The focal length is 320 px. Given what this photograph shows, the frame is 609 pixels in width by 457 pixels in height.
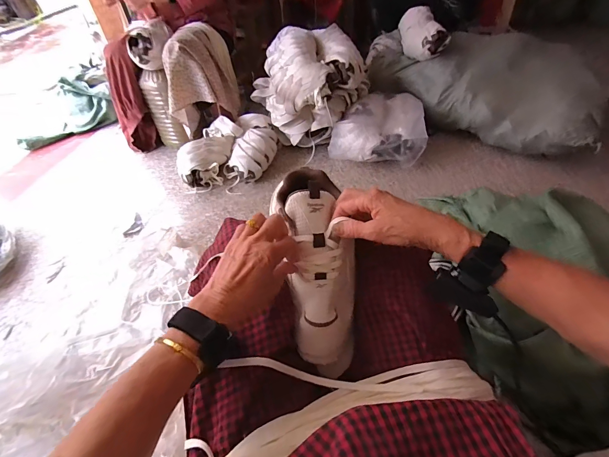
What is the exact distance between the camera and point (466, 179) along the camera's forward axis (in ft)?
3.907

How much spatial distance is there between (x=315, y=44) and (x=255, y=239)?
1.136 metres

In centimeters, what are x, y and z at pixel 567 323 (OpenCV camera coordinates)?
(23.5, 8.4, 28.7)

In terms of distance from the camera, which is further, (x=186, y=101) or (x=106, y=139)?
(x=106, y=139)

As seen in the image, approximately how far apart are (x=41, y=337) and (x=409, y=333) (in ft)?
2.992

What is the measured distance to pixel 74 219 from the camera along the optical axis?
119.0 cm

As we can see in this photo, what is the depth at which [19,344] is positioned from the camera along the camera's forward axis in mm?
840

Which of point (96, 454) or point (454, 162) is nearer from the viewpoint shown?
point (96, 454)

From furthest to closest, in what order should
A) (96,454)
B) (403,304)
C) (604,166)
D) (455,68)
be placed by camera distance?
1. (455,68)
2. (604,166)
3. (403,304)
4. (96,454)

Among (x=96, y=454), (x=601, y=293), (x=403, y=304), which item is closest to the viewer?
(x=96, y=454)

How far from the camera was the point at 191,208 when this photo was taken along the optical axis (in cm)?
115.9

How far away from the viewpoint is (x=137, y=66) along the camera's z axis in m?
1.210

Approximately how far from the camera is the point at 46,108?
1.736 metres

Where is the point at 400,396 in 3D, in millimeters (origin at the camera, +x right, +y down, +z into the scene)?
(107, 187, 357)

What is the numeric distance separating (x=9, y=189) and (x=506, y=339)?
5.702 feet

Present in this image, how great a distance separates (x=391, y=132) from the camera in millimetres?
1195

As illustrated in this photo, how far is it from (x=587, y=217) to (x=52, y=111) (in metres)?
2.279

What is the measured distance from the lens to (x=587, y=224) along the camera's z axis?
78.4 cm

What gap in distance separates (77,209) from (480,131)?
157.8cm

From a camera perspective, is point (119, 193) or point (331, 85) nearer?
point (331, 85)

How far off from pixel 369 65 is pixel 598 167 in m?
0.952

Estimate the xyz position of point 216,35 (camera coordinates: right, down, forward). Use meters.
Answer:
(-0.348, -0.763, 1.273)

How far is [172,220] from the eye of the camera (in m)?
1.104
